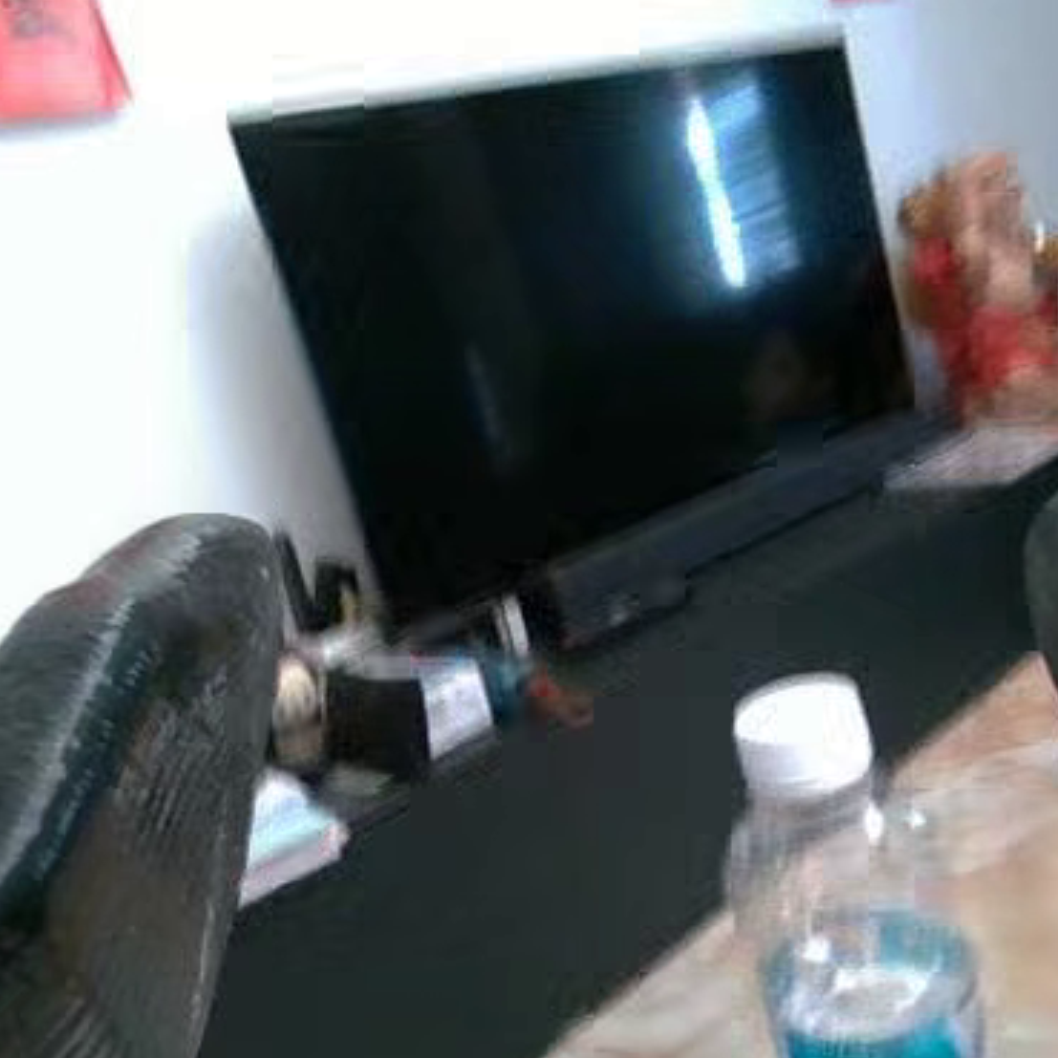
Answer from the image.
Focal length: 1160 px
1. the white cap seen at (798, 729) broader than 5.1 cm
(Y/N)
N
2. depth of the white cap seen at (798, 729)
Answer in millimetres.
around 255 mm
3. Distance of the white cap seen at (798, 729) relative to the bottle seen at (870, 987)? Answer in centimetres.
around 6.2 cm
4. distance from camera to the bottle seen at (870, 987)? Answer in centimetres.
around 26.1 cm
